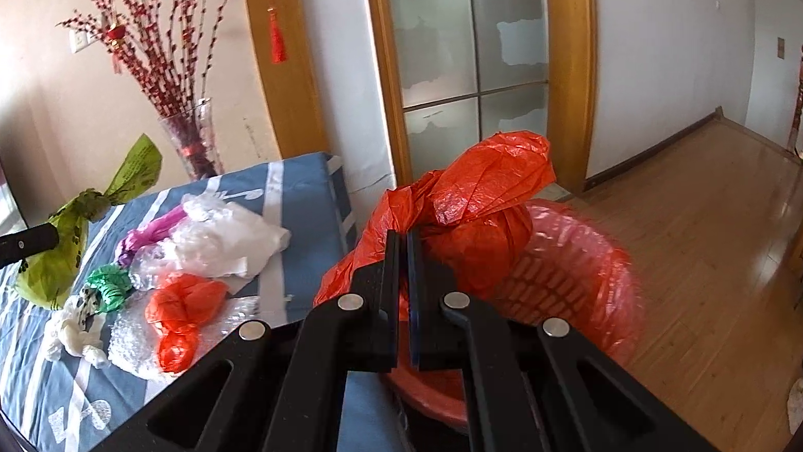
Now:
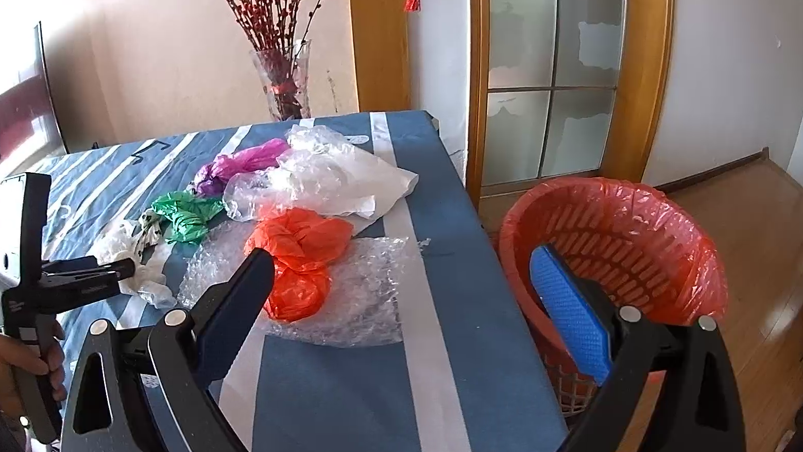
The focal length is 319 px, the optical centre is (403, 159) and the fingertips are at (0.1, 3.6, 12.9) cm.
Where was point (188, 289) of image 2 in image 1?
[113, 351]
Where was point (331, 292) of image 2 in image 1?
[199, 349]
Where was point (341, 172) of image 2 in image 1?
[217, 239]
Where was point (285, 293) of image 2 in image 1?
[168, 352]
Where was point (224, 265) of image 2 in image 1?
[137, 329]
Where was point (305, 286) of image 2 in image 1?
[181, 345]
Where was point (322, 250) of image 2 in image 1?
[203, 312]
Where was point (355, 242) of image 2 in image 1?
[228, 302]
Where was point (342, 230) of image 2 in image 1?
[216, 293]
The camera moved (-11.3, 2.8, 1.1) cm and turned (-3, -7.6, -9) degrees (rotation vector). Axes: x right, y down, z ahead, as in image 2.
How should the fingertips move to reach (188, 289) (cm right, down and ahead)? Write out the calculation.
Same point in image 1: (113, 351)
Lens distortion: too large to triangulate
Estimated depth ≈ 21.2 cm
Right of the camera ≈ -18.6 cm
Down from the camera ≈ 11.3 cm
Offset = (right, down, depth) - fingertips = (-18.6, 11.3, 21.2) - (0.1, 3.6, 12.9) = (-18.7, 7.7, 8.3) cm
Between the fingers? no
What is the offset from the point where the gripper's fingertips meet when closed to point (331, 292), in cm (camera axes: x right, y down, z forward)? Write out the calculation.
Same point in image 1: (199, 349)
Lens distortion: too large to triangulate
Estimated depth ≈ 21.5 cm
Right of the camera ≈ -5.3 cm
Down from the camera ≈ 9.8 cm
Offset = (right, down, depth) - fingertips = (-5.3, 9.8, 21.5) - (0.1, 3.6, 12.9) = (-5.4, 6.2, 8.6) cm
Between the fingers? no
